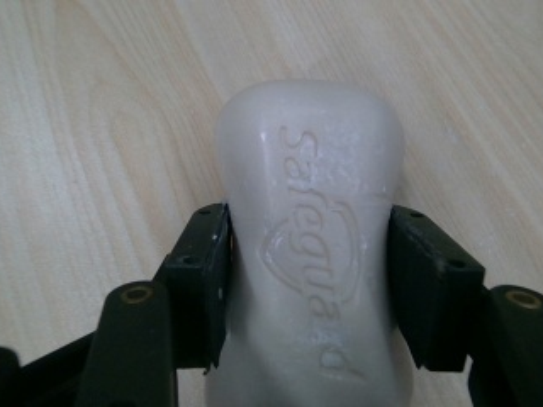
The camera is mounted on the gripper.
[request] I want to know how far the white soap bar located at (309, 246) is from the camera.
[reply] Approximately 7.0 cm.
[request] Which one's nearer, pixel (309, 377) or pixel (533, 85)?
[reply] Pixel (309, 377) is nearer.
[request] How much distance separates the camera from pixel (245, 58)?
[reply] Its depth is about 14.0 cm.
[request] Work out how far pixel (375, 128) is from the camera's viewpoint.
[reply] It's roughly 7.4 cm from the lens.
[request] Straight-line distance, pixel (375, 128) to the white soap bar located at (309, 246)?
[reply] Close to 2.7 cm.
